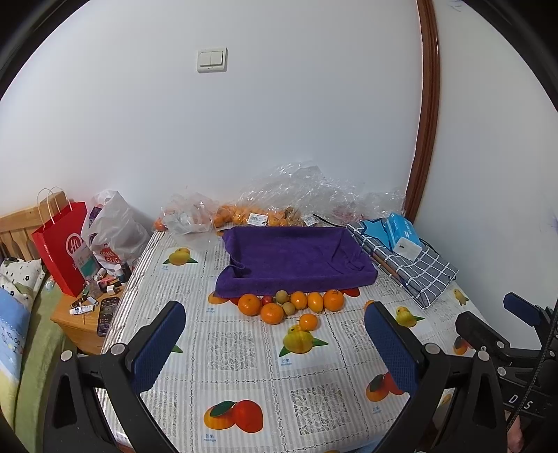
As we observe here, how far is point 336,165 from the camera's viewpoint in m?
0.695

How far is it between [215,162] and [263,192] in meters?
0.184

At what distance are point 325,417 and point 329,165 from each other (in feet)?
2.319

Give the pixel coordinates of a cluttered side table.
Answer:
[91, 307]

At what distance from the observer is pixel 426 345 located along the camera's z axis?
2.55 inches

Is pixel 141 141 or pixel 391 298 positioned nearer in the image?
pixel 391 298

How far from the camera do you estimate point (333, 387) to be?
10.46 inches

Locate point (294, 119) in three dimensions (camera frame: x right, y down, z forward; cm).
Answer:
(5.9, -38.4, 59.5)

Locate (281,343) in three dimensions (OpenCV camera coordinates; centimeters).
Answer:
(1.0, 17.2, 33.3)

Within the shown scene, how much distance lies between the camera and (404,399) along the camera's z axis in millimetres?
232

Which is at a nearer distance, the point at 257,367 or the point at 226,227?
the point at 257,367

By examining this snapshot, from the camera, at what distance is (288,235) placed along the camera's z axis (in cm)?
59.6

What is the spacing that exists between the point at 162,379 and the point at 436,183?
1006 millimetres

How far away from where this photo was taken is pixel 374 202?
74.9cm

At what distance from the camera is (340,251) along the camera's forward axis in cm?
56.4

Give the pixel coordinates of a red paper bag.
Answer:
(62, 251)

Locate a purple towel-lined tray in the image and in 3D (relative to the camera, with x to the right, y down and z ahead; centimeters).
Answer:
[296,260], at (5.3, 4.5, 52.5)

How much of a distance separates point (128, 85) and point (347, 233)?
0.846 metres

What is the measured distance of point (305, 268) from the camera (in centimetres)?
50.2

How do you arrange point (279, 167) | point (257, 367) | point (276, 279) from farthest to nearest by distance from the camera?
point (279, 167)
point (276, 279)
point (257, 367)

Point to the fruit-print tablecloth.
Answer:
[227,355]
